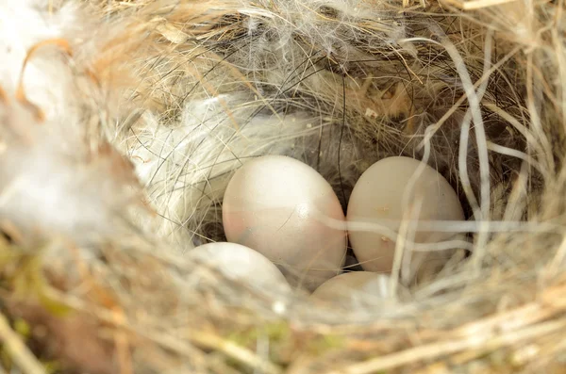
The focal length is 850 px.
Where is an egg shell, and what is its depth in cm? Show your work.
Location: (287, 218)
Edge pixels: (241, 168), (338, 272)
Span in pixels = √((338 − 241)² + (272 − 168)²) = 142 px
True span ≈ 1.8 cm
Distance = focal length × true span ÷ span in pixels = 850 × 1.8 ÷ 142 = 10.8 cm
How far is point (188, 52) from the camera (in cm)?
11.2
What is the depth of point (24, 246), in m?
0.076
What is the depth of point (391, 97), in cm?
11.5
